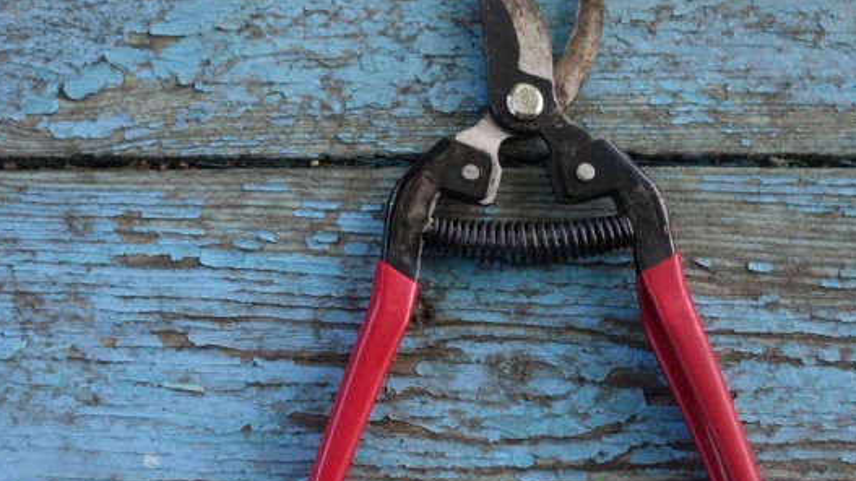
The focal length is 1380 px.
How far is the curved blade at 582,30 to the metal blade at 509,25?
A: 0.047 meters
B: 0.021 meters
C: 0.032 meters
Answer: B
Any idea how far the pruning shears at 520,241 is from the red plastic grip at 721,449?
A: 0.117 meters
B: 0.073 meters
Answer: B
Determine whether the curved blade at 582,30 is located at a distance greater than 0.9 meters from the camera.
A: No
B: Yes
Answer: A
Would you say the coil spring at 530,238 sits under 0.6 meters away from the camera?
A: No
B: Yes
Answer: B
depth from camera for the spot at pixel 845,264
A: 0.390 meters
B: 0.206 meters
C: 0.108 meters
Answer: A
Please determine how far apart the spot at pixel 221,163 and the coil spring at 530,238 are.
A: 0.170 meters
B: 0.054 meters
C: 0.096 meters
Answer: C
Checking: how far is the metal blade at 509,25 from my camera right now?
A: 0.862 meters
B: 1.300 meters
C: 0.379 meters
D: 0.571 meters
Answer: C
